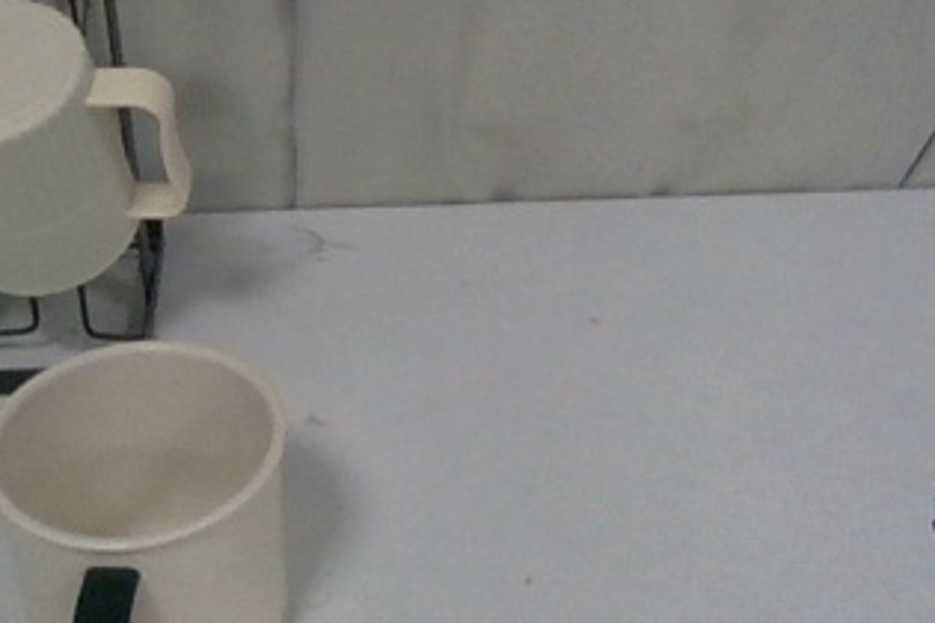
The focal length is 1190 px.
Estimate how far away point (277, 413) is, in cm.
37.0
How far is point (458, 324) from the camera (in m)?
0.561
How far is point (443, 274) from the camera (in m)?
0.599
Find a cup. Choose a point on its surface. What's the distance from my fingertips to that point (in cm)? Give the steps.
Where the fingertips would meet: at (405, 475), depth ≈ 10.0 cm
Cup: at (129, 464), depth ≈ 43.0 cm
Ahead = object depth - fingertip depth = 43.0 - 10.0 = 33.0 cm
Right of the fingertips ≈ -7.5 cm
Down from the fingertips ≈ 7.0 cm
Total distance = sqrt(ahead^2 + right^2 + down^2) = sqrt(33.0^2 + (-7.5)^2 + 7.0^2) = 34.6 cm
